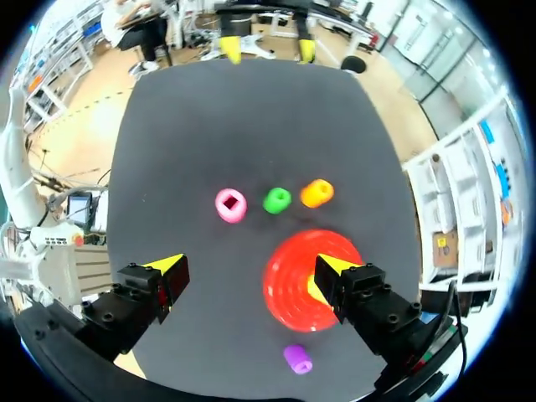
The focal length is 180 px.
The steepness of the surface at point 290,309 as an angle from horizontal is 2°.
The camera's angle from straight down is 16°.
